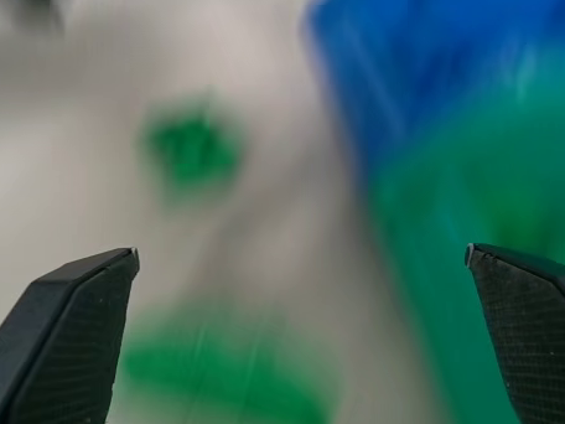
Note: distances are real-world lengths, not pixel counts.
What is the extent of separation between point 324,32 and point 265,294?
0.14 m

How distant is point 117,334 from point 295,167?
15.3 cm

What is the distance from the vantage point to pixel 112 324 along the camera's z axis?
8.6 cm

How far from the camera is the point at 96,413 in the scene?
7.7cm

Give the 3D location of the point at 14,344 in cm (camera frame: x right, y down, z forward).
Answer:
(-3.4, 1.7, 6.2)

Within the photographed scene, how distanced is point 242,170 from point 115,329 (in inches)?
5.75

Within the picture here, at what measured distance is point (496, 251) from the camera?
0.10m

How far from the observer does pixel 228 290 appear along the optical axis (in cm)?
18.4

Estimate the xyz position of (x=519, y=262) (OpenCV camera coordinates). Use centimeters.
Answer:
(4.1, 0.9, 8.4)

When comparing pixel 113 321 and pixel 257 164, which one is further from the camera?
pixel 257 164

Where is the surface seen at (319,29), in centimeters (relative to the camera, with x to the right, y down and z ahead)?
(1.9, -9.4, 25.4)

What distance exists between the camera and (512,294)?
8.4 centimetres

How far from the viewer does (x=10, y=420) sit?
0.06 meters

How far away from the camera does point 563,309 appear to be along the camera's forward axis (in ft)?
0.23

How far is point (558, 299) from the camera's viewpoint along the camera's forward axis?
0.07 m

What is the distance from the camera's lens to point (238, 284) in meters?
0.19

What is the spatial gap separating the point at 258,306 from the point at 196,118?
0.294ft
